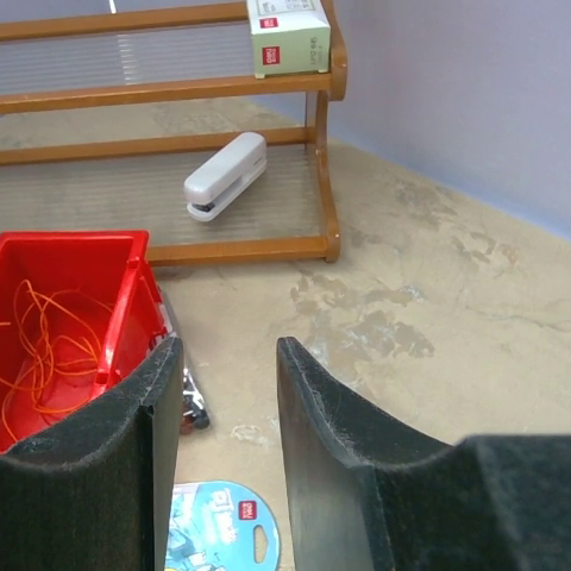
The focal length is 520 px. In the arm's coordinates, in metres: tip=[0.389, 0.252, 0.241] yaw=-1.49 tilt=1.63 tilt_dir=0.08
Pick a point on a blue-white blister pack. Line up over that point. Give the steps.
Blue-white blister pack: at (219, 514)
Spot straight below the gripper: (263, 562)
Offset right in the picture ≈ -0.028 m
Offset up in the picture ≈ 0.029 m
Picture right, in the arm's axes = (cos(yaw), sin(yaw)) = (cos(-1.49), sin(-1.49)) = (0.081, -0.997)
Picture up, in the arm's axes = (-sin(yaw), cos(yaw)) = (0.997, 0.081)
Move = offset right · picture right + offset up · picture up = -0.028 · (0.081, -0.997) + 0.029 · (0.997, 0.081) = (0.027, 0.030) m
New position = tip + move = (0.389, 0.252) + (0.027, 0.030) = (0.416, 0.282) m
Distance to move = √(0.027² + 0.030²) = 0.040 m
Lined up to begin with (within 0.02 m)? 0.040 ≥ 0.02, so no
